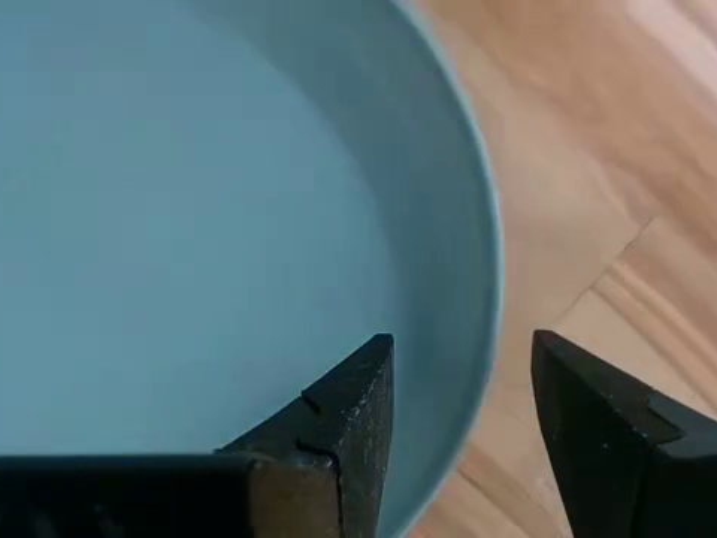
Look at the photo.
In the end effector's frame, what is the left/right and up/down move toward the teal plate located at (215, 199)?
The gripper should go 64 millimeters left and 29 millimeters up.

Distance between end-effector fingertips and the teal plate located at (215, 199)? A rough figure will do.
About 76 millimeters straight-line.

